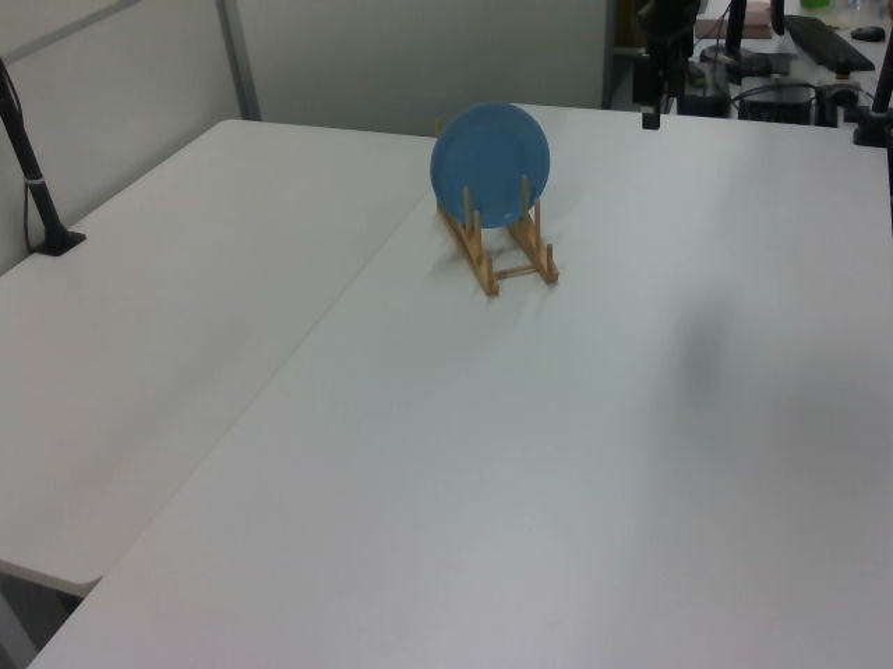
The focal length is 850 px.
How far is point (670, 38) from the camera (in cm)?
103.2
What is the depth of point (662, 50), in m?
1.020
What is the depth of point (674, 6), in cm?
98.6
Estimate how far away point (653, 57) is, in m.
1.001
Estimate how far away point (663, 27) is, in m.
1.002
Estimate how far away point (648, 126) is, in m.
1.072
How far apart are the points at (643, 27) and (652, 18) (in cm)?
1.6
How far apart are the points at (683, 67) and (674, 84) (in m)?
0.026
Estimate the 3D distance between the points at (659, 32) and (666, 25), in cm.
1.1
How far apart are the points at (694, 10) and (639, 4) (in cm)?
6.5
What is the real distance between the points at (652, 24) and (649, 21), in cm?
0.5
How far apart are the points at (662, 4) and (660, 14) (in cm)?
1.2
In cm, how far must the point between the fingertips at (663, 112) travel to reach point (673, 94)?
4.5
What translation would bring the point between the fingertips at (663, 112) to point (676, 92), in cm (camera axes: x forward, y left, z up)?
2.2, -2.2, 3.2
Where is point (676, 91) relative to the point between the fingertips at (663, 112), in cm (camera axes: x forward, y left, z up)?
2.1, -2.2, 3.3
